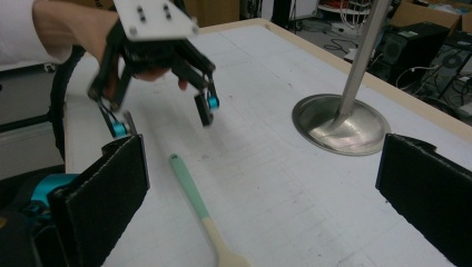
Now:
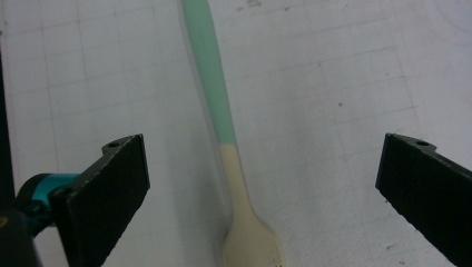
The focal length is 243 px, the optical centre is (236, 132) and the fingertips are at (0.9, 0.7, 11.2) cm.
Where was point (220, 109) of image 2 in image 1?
[198, 203]
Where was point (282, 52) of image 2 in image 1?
[223, 173]
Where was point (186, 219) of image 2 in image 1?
out of view
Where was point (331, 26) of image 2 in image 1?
[243, 157]
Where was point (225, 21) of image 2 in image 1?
[192, 166]
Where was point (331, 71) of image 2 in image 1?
[249, 175]
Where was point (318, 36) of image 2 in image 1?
[238, 162]
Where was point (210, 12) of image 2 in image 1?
[185, 164]
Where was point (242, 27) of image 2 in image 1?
[201, 167]
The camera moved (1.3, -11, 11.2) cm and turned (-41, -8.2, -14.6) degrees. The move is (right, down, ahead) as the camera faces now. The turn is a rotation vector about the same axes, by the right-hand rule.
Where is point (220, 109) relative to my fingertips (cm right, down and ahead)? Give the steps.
In image 1: (198, 203)
Lens distortion: small
With the camera's turn undone = (198, 203) rotated by (41, 8.2, 14.6) degrees = (239, 14)
Shift in y = 14 - 109 = -95 px
Pixels from centre = 14 - 132 = -118 px
Depth = (focal length * move down - pixels from centre * move ahead) / shift = (243 * (-11) - (-118) * 11.2) / (-95) = (-2673 - (-1321.6)) / (-95) = -1351.4 / (-95) = 14.2 cm
Right of the camera = (x - centre x) * depth / focal length = (220 - 236) * 14.2 / 243 = -0.9 cm
Down from the camera = (y - centre y) * depth / focal length = (109 - 132) * 14.2 / 243 = -1.3 cm
From the fingertips = (right, down, depth) - fingertips = (-0.9, -1.3, 14.2) - (0.9, 0.7, 11.2) = (-1.8, -2.0, 3.0) cm
Would the fingertips close on that exact spot? no
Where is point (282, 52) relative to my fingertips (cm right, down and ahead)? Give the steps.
In image 1: (223, 173)
Lens distortion: small
With the camera's turn undone = (223, 173) rotated by (41, 8.2, 14.6) degrees = (274, -15)
Shift in y = -15 - 52 = -67 px
Pixels from centre = -15 - 132 = -147 px
Depth = (focal length * move down - pixels from centre * move ahead) / shift = (243 * (-11) - (-147) * 11.2) / (-67) = (-2673 - (-1646.4)) / (-67) = -1026.6 / (-67) = 15.3 cm
Right of the camera = (x - centre x) * depth / focal length = (282 - 236) * 15.3 / 243 = 2.9 cm
Down from the camera = (y - centre y) * depth / focal length = (52 - 132) * 15.3 / 243 = -5.0 cm
From the fingertips = (right, down, depth) - fingertips = (2.9, -5.0, 15.3) - (0.9, 0.7, 11.2) = (2.0, -5.7, 4.1) cm
Would the fingertips close on that exact spot? no
